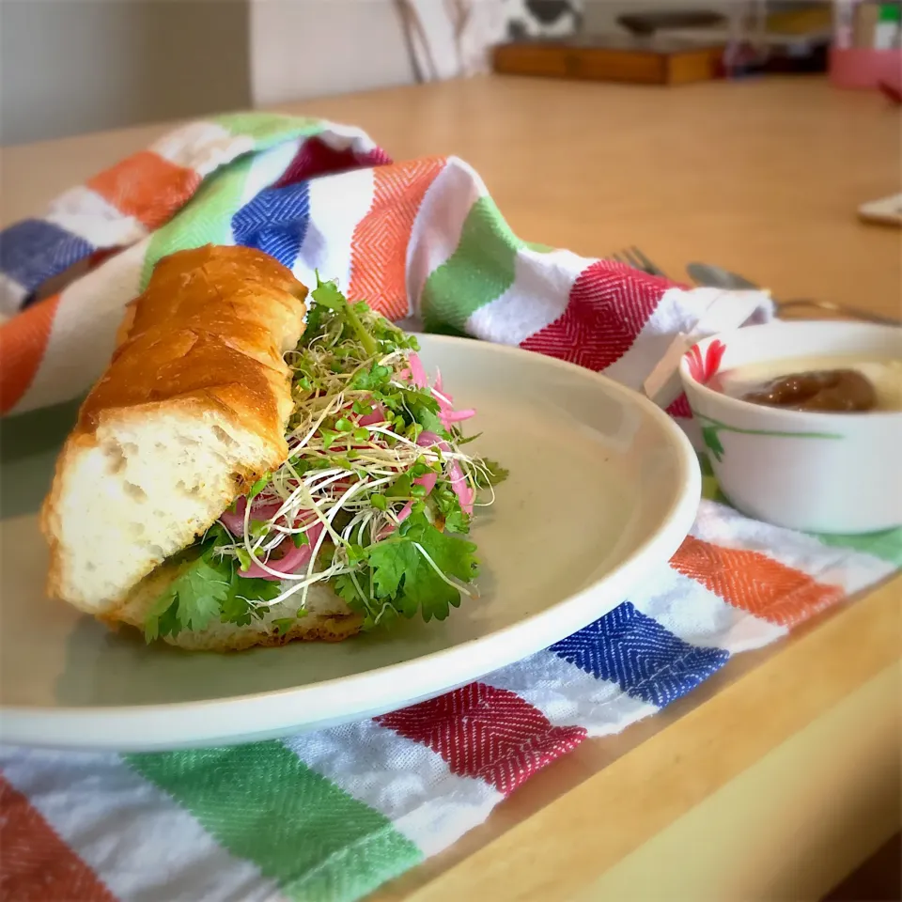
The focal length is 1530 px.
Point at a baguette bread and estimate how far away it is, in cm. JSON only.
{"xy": [176, 431], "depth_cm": 46.1}
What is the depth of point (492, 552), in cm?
52.1
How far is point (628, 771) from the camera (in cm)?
43.0
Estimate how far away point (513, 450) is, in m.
0.583
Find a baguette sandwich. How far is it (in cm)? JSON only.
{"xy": [262, 467], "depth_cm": 47.0}
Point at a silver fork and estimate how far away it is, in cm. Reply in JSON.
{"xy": [638, 261], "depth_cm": 73.7}
